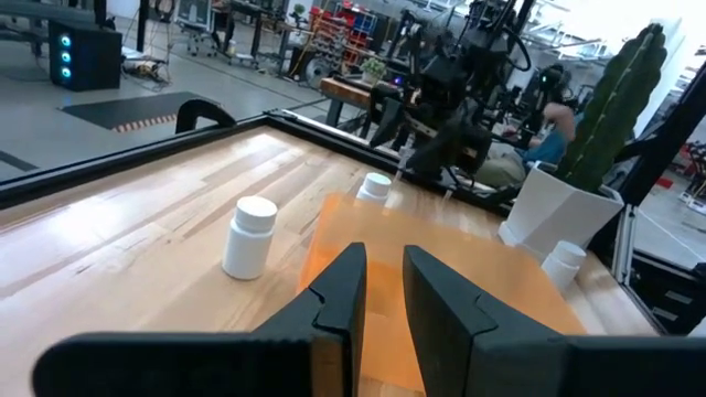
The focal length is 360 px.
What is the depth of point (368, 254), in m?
0.433
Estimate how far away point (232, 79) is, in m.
4.262
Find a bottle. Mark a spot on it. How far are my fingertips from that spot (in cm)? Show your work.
Where the fingertips would meet: pixel (388, 264), depth ≈ 11.0 cm
Bottle: pixel (248, 243), depth ≈ 31.4 cm
Forward = object depth - fingertip depth = 31.4 - 11.0 = 20.4 cm
Right of the fingertips ≈ -10.4 cm
Down from the fingertips ≈ 1.7 cm
Distance = sqrt(forward^2 + right^2 + down^2) = sqrt(20.4^2 + (-10.4)^2 + 1.7^2) = 23.0 cm
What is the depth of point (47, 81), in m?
3.010
